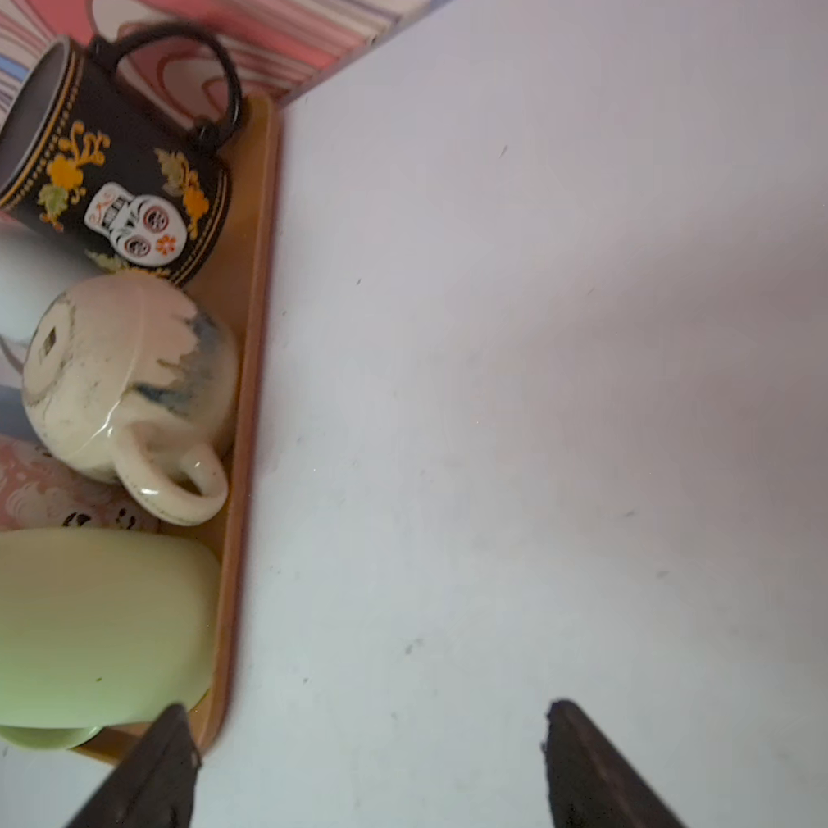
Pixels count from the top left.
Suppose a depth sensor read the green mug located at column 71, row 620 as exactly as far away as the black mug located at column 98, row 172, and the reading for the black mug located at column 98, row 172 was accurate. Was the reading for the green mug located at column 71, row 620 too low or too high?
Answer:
too high
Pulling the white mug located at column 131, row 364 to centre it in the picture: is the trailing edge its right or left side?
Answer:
left
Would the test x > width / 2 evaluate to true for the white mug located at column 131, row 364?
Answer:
no
